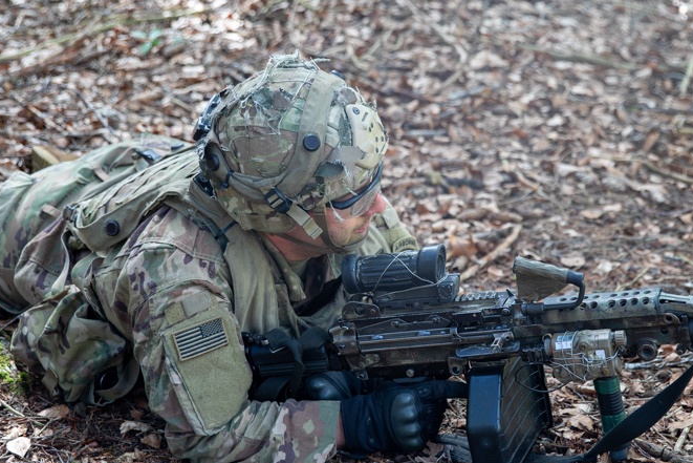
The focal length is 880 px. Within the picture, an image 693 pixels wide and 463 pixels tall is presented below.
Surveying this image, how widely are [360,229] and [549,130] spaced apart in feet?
12.1

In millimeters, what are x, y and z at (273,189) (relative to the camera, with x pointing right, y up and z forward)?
(-341, 196, 4149)

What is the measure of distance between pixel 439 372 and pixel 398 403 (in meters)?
0.34

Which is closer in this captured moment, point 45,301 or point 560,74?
point 45,301

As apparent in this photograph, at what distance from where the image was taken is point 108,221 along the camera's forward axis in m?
4.62

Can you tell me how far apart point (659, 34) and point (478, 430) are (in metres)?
6.25

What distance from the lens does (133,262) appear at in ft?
14.3

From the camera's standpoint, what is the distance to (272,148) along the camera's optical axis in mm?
4118

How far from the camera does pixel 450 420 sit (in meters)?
4.76

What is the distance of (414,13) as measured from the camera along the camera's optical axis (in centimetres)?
894

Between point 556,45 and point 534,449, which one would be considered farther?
point 556,45

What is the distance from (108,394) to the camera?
4910 millimetres

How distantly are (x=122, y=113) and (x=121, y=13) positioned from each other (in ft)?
6.60

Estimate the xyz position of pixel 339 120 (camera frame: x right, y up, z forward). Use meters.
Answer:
(-0.03, 0.53, 4.22)

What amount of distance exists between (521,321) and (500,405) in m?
0.39

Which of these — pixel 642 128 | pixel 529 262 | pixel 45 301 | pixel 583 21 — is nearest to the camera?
pixel 529 262

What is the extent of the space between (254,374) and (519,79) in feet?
15.3

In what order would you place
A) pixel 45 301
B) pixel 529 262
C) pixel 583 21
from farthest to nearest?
1. pixel 583 21
2. pixel 45 301
3. pixel 529 262

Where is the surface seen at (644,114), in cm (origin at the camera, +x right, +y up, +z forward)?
(266, 104, 775)

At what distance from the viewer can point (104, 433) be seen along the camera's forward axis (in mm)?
4860

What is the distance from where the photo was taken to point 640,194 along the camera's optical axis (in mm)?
6823

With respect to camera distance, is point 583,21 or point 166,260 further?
point 583,21

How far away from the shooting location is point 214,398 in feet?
14.0
